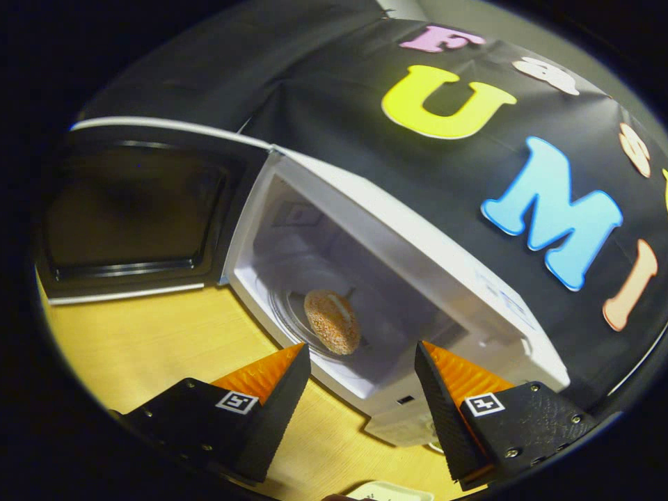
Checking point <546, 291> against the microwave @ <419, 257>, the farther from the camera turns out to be point <546, 291>.
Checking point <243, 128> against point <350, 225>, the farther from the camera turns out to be point <243, 128>.
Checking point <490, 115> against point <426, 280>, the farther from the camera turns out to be point <490, 115>.
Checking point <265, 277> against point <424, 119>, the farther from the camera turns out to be point <424, 119>.
